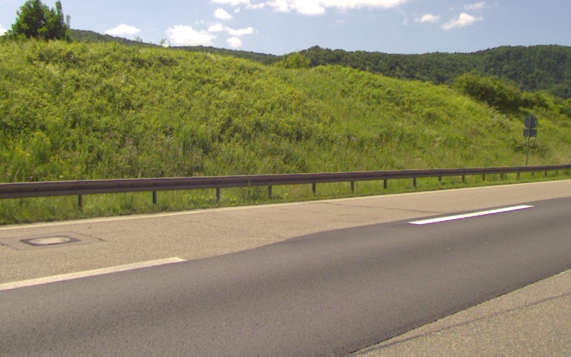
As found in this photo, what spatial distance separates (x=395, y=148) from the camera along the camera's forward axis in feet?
91.6

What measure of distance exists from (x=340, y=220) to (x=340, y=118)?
16832 millimetres

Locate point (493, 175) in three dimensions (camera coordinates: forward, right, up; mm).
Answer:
(27301, 9895, 199)

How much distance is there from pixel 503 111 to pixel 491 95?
1.98 meters

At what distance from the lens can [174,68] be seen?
2387 cm

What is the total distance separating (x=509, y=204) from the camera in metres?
15.3

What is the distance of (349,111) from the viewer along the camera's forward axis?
30982mm

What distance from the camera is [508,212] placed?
13.6 meters

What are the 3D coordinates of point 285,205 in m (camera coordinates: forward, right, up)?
(14.40, -0.03, -0.68)

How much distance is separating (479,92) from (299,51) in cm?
2185

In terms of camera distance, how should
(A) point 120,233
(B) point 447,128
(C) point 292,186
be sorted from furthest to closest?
(B) point 447,128 → (C) point 292,186 → (A) point 120,233

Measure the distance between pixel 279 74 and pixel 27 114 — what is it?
1809 cm

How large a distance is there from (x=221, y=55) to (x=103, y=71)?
10627mm

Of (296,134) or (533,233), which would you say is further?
(296,134)

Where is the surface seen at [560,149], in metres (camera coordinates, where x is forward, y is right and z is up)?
(49.12, 23.36, 2.49)

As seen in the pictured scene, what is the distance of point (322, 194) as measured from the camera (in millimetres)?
17166

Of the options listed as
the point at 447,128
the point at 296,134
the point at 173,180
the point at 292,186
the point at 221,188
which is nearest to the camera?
the point at 173,180

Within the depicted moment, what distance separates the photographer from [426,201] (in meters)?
16.1

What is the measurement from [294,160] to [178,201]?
796cm

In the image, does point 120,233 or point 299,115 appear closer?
point 120,233

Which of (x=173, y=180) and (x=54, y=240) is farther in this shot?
(x=173, y=180)

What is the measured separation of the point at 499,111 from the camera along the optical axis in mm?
51480

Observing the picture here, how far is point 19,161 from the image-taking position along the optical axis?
14.0 metres
